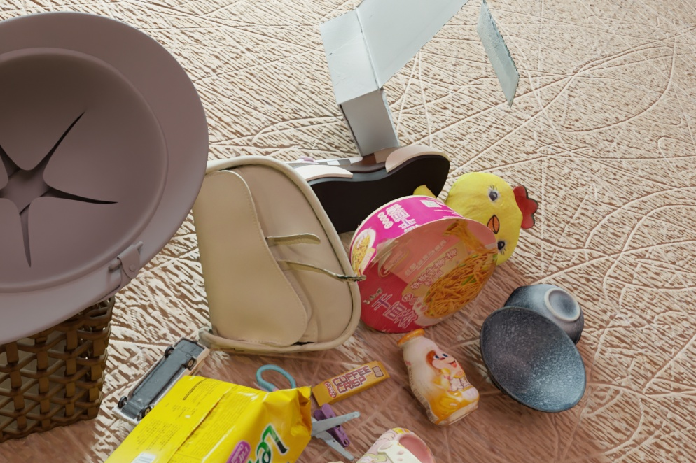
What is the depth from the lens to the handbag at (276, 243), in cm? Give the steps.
Edge pixels: (270, 157), (270, 352)
Physical span parallel to the image plane ≈ 20.8 cm
Span in the image = 352 − 157 = 195 px
Focal length ≈ 640 px
Depth = focal length × physical span / span in the image = 640 × 20.8 / 195 = 68.3 cm
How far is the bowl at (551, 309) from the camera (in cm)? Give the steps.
Edge pixels: (513, 291), (583, 327)
Physical span parallel to the image plane ≈ 10.3 cm
Span in the image = √((583 − 513)² + (327 − 291)²) = 79 px
Depth = focal length × physical span / span in the image = 640 × 10.3 / 79 = 83.4 cm
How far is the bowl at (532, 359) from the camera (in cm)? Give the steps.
Edge pixels: (482, 359), (582, 359)
Physical span parallel to the image plane ≈ 12.1 cm
Span in the image = 582 − 482 = 100 px
Depth = focal length × physical span / span in the image = 640 × 12.1 / 100 = 77.4 cm
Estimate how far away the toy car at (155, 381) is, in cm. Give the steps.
Edge pixels: (197, 341), (124, 420)
Physical span parallel to the image plane ≈ 11.0 cm
Span in the image = √((197 − 124)² + (420 − 341)²) = 108 px
Depth = focal length × physical span / span in the image = 640 × 11.0 / 108 = 65.2 cm
